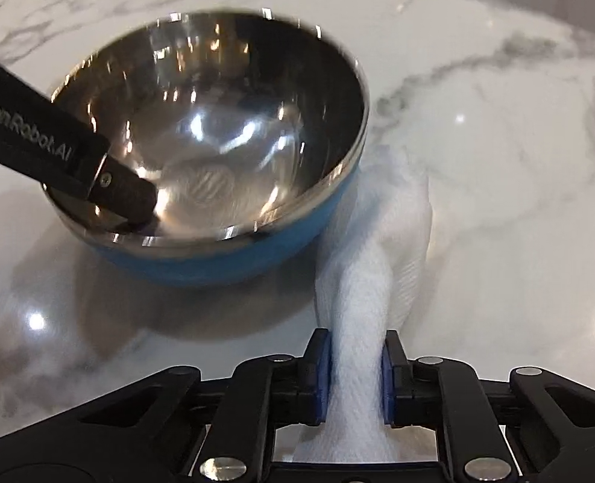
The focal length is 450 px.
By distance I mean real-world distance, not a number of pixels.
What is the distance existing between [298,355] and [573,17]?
1345mm

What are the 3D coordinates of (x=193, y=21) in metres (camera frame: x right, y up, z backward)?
(-0.054, 0.106, -0.200)

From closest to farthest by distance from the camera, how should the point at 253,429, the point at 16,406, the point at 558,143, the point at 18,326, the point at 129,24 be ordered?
the point at 253,429
the point at 16,406
the point at 18,326
the point at 558,143
the point at 129,24

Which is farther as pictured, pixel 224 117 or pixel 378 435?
pixel 224 117

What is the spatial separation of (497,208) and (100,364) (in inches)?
8.12

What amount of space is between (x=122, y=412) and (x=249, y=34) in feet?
0.575

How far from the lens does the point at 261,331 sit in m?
0.186

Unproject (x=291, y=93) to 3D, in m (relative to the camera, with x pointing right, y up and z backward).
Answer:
(-0.004, 0.068, -0.199)

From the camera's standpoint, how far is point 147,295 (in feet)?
0.640

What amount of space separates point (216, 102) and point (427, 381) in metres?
0.169

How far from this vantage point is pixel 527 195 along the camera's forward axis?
0.736 ft

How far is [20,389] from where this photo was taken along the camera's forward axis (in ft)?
0.554

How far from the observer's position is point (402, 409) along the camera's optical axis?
0.316ft

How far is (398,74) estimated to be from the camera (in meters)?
0.280

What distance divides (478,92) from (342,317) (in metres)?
0.213

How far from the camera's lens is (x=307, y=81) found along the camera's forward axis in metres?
0.188

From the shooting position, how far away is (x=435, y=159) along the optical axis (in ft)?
0.780

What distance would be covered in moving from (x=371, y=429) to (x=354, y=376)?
1.6 centimetres

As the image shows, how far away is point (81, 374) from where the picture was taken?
17.4 cm

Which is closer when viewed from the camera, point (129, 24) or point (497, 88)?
point (497, 88)

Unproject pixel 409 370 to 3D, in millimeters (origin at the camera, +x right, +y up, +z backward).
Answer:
(26, -31, -104)

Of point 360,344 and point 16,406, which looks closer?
point 360,344

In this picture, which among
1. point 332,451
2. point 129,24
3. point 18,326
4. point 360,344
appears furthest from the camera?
point 129,24
